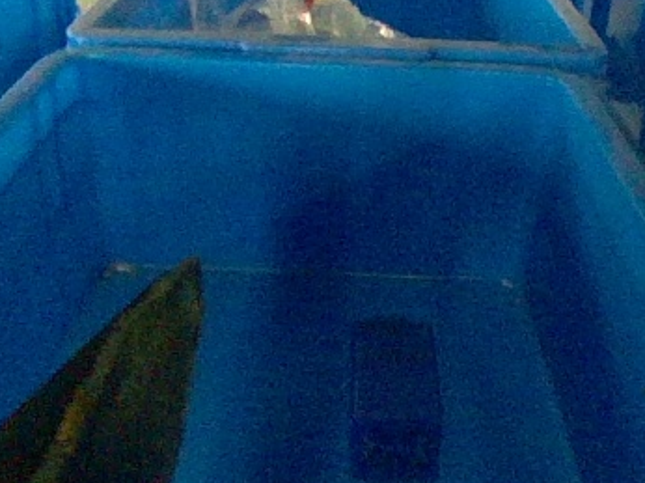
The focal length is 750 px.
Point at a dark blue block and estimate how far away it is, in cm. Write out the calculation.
Pixel: (397, 401)
Edge pixels: (394, 317), (398, 480)
Size in the image = √((398 - 394)² + (480 - 317)²) = 163 px
True size ≈ 8.2 cm
Distance from the camera = focal length × true size / size in the image = 750 × 8.2 / 163 = 37.7 cm
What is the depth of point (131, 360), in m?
0.083
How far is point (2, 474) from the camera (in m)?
0.066
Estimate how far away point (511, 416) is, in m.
0.420
